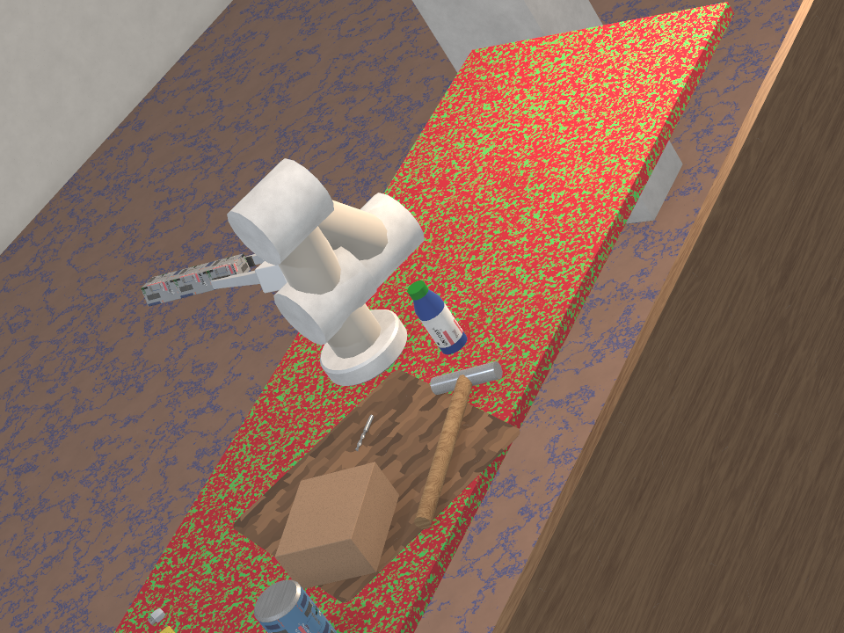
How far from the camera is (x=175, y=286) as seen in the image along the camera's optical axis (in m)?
3.945

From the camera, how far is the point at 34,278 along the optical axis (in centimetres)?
646.6

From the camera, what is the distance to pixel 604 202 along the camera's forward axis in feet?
12.092

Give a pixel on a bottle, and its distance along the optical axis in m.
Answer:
(437, 318), 3.548 m

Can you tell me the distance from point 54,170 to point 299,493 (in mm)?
3596

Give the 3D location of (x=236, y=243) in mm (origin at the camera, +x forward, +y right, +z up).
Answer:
(6019, -479, 187)

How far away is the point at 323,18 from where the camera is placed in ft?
22.212

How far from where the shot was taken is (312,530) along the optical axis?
329.7 cm

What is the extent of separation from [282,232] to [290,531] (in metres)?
0.448

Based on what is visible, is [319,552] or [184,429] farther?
[184,429]

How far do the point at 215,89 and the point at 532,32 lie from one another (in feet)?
6.902

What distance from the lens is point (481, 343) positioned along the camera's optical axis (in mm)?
3567

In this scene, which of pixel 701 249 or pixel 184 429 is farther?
pixel 184 429

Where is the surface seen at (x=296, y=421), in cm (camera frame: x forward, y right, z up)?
(366.7, -19.7, -16.5)

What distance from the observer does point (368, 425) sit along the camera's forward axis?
3548mm

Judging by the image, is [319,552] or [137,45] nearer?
[319,552]

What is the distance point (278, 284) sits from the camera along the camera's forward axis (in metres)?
3.787

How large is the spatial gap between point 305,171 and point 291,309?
9.80 inches
